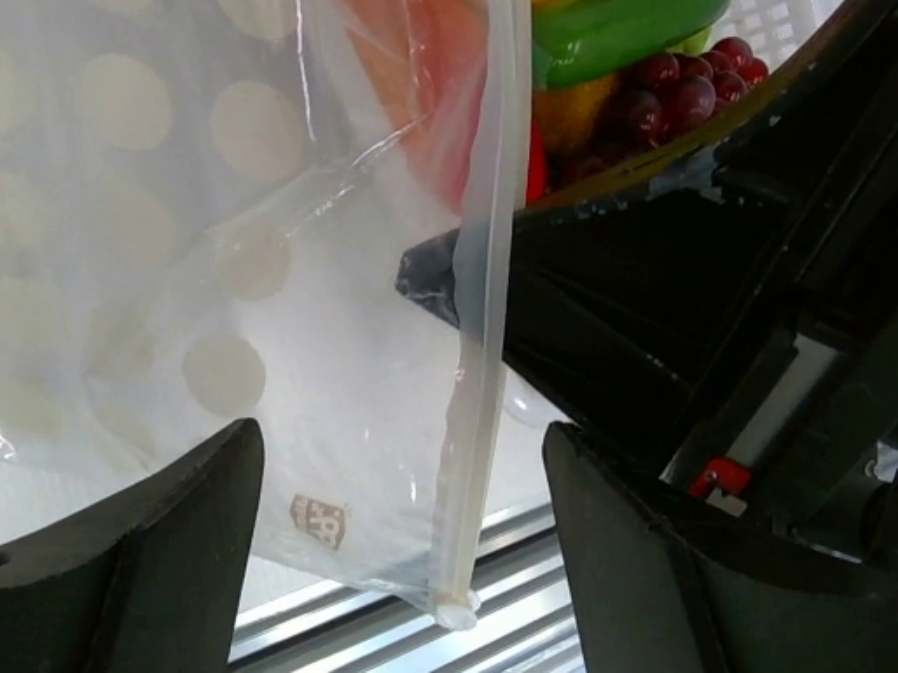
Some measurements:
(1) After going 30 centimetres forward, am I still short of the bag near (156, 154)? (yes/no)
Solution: No.
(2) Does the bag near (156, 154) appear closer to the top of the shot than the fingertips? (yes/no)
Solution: Yes.
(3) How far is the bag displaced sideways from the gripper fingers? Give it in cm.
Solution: 11.6 left
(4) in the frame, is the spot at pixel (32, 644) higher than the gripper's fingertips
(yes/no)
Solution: No.
